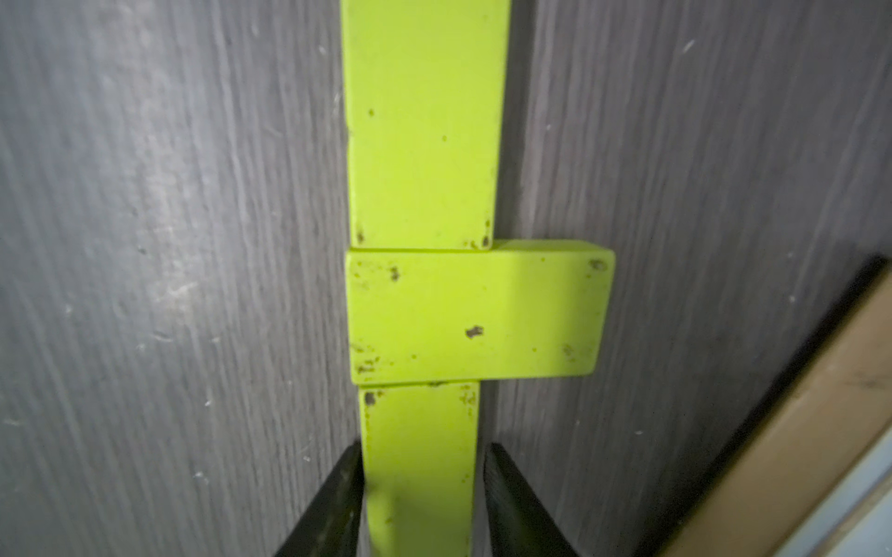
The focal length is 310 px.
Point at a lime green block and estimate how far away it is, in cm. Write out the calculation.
Pixel: (423, 51)
Opposite edges: (347, 124), (500, 124)
Size in the image = 500 - 347 = 153 px
Real size: about 2.9 cm
Depth = focal length * real size / size in the image = 310 * 2.9 / 153 = 5.9 cm
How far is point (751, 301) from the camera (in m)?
0.09
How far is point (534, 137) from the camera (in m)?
0.07
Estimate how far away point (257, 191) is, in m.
0.07
